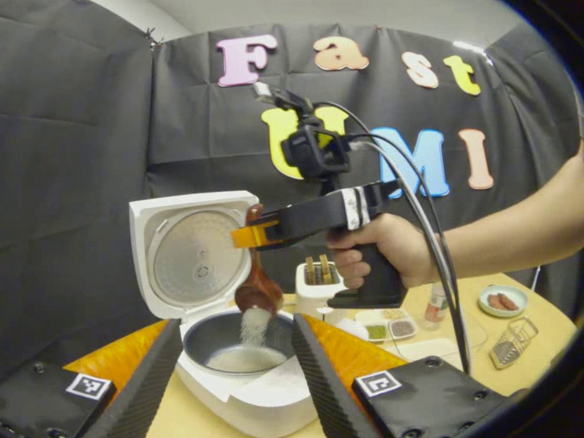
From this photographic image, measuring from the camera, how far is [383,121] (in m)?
0.98

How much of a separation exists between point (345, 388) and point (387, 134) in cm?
109.9

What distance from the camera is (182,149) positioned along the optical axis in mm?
946

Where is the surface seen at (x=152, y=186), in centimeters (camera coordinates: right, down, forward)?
(-59.1, -15.7, 94.5)

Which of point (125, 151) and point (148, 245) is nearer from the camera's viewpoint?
point (148, 245)

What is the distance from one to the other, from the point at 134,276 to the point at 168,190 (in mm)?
436

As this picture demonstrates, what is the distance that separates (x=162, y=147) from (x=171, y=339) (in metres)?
1.04

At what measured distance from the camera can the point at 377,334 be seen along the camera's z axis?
2.019 feet

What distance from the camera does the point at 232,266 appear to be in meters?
0.51

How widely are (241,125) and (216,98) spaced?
0.20 m

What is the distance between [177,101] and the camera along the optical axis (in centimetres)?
93.2

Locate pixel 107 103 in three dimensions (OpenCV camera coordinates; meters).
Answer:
(-0.690, -0.520, 0.677)

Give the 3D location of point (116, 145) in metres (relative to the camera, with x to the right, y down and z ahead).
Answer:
(-0.660, -0.328, 0.752)

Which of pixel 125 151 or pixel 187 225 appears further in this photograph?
pixel 125 151

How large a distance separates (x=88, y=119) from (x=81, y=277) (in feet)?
2.13

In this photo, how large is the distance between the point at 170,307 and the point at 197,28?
3.25m

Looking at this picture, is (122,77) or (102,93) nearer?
(102,93)

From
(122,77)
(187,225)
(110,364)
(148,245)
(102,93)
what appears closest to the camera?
(110,364)

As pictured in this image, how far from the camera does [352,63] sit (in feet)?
3.12

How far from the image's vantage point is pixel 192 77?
93.3cm

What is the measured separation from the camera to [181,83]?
0.93 metres

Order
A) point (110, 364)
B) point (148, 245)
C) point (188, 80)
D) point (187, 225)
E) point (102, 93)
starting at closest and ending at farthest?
point (110, 364) < point (148, 245) < point (187, 225) < point (102, 93) < point (188, 80)

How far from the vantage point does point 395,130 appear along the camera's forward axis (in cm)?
98.2
